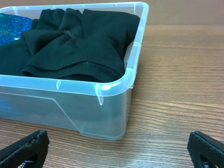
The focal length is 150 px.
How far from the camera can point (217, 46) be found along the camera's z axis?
408 millimetres

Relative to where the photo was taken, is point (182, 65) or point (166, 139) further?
point (182, 65)

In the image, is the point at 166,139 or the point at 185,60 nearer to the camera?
the point at 166,139

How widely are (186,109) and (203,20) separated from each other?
0.411m

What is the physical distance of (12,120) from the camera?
0.299 m

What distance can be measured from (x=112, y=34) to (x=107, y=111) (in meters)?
0.103

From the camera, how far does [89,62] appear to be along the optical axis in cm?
16.9

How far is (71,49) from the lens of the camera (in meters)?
0.191

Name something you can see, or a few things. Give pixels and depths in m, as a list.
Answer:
- black clothing (77, 42): 0.205 m
- container (110, 88): 0.141 m

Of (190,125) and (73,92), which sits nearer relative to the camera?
(73,92)

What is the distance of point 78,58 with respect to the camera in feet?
0.574

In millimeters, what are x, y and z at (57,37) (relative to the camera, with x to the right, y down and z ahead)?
(-79, -68, 221)

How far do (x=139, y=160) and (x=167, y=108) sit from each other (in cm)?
11.1

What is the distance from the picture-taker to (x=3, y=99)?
0.222 meters

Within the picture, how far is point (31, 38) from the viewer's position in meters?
0.204

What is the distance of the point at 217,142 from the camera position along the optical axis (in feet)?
0.234

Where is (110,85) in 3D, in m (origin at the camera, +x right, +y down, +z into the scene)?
(-0.001, 0.001, 0.142)

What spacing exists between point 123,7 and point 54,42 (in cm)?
20.3
